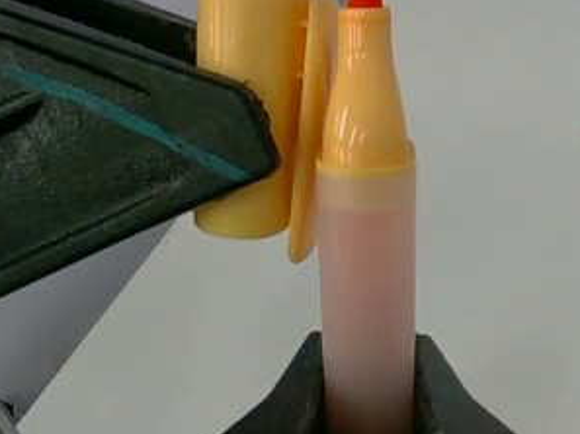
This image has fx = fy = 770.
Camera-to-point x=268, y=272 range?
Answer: about 24.1 inches
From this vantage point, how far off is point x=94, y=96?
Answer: about 4.4 inches
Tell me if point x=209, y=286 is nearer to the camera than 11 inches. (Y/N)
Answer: N
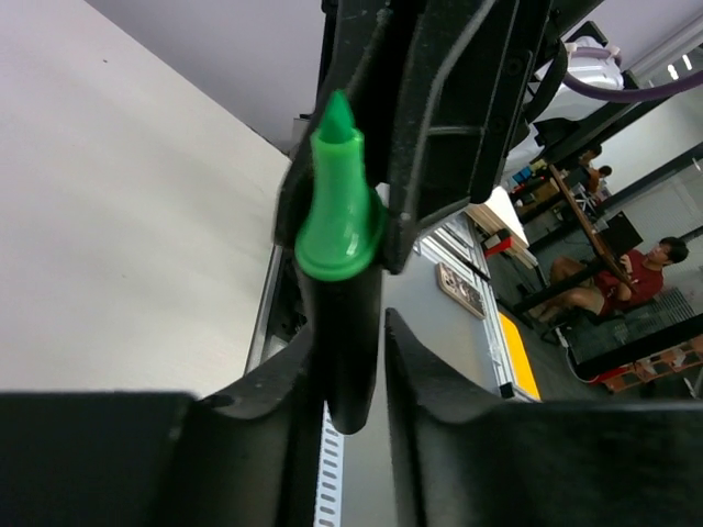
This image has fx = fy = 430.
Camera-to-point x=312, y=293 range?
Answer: about 3.2 inches
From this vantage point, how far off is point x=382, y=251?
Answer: about 3.1 inches
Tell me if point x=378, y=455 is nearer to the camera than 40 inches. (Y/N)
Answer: Y
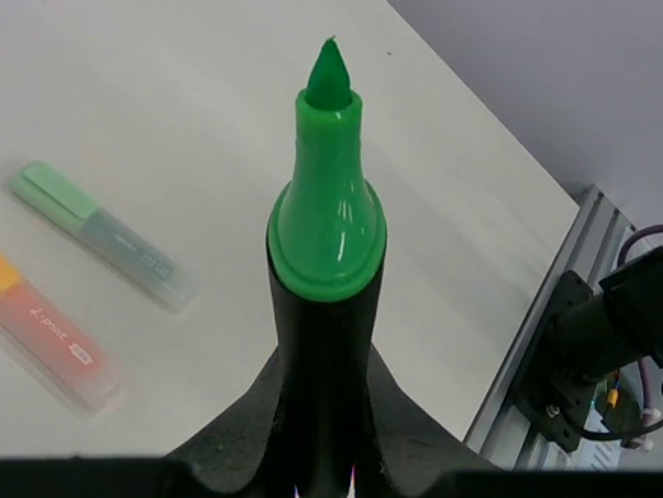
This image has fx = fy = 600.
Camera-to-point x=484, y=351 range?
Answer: about 18.7 inches
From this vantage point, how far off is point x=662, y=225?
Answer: about 28.9 inches
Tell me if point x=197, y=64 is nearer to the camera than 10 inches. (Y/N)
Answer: N
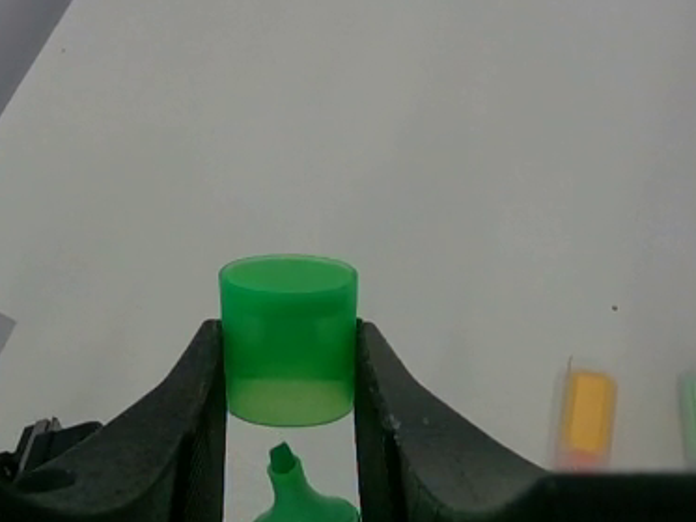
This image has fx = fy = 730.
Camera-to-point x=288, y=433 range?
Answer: about 17.5 inches
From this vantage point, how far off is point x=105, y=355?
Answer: about 19.7 inches
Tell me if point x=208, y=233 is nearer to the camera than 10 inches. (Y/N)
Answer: N
